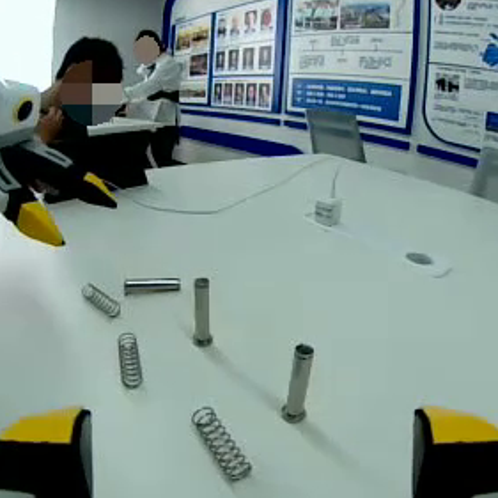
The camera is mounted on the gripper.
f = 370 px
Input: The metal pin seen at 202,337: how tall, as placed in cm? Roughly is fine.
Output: 6cm
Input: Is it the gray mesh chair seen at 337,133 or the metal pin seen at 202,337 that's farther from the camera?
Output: the gray mesh chair
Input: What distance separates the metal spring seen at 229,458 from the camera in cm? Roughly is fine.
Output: 19cm
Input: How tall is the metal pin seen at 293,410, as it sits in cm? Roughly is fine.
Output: 6cm
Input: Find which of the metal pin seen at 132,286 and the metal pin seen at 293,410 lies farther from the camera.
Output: the metal pin seen at 132,286
